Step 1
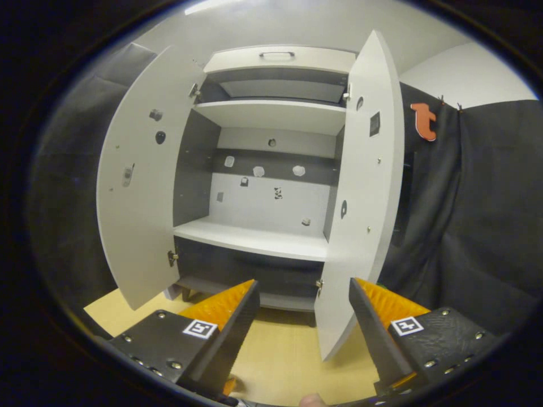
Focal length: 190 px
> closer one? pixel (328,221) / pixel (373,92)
pixel (373,92)
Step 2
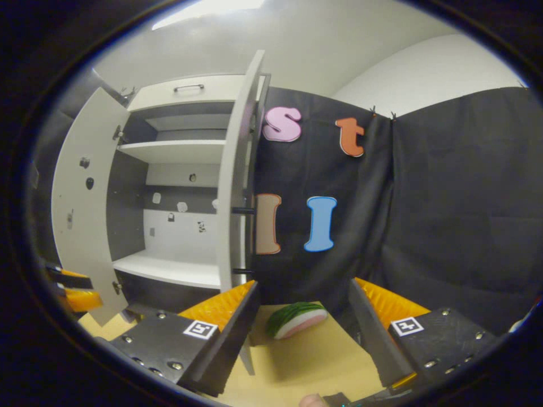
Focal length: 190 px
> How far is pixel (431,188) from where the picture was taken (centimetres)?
62.5
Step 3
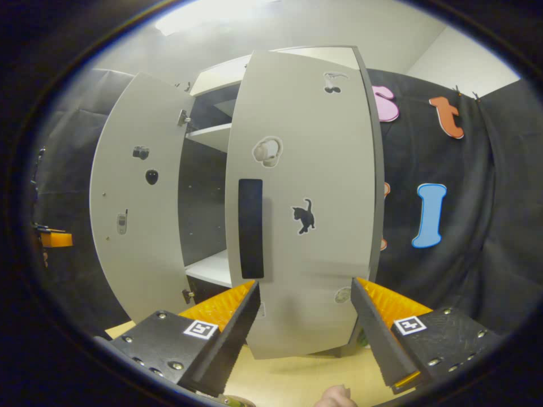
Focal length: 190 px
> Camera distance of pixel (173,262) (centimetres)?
41.3
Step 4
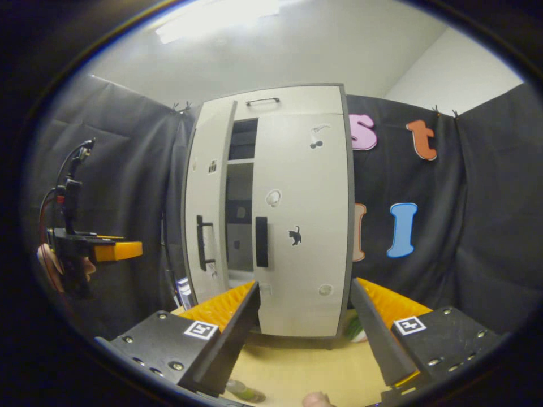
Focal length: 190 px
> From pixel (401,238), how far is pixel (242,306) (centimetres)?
91.7
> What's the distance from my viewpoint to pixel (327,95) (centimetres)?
47.4
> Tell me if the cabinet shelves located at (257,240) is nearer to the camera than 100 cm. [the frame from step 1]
Yes
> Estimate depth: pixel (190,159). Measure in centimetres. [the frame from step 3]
48.4
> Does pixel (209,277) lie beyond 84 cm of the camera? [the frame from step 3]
No
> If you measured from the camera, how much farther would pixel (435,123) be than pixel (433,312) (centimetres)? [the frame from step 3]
44.1
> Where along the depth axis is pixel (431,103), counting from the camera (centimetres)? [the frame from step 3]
48.1
